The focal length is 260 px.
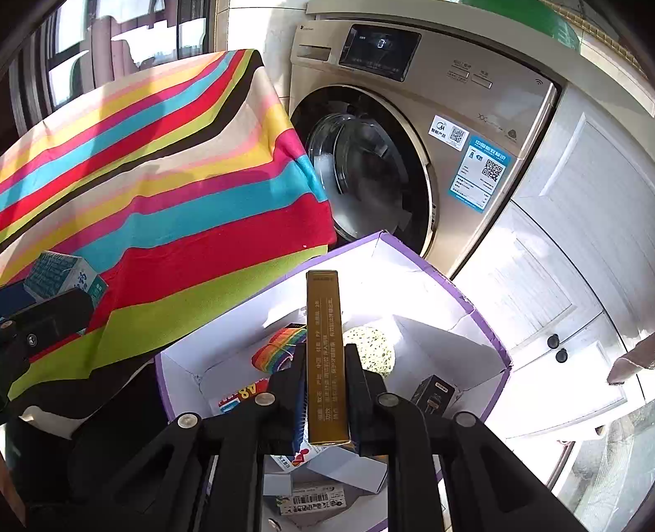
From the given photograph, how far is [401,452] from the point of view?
0.166 ft

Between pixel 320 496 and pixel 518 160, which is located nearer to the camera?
pixel 320 496

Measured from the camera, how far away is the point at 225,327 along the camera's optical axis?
252mm

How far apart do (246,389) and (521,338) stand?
509 millimetres

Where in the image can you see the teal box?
(62,278)

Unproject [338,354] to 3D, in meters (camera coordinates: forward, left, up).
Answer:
(0.099, -0.004, -0.035)

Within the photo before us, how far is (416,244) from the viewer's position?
0.443m

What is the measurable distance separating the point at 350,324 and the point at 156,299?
0.254 m

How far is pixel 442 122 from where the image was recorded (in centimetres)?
31.6

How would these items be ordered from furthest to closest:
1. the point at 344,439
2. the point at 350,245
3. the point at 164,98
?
the point at 164,98 > the point at 350,245 > the point at 344,439

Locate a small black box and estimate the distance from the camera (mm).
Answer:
(432, 394), 264 mm

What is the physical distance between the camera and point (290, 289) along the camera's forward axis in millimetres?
286

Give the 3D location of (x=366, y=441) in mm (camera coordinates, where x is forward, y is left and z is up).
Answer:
(62, -12, -50)

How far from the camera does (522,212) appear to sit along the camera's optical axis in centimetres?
33.5

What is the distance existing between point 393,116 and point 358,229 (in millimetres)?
355

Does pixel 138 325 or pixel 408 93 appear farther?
pixel 408 93

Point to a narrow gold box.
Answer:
(326, 353)

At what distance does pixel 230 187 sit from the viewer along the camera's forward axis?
0.292 meters

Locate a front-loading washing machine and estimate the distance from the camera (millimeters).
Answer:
[412, 141], 353 millimeters

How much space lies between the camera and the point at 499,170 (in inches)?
11.37

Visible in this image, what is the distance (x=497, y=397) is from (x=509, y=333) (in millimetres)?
306
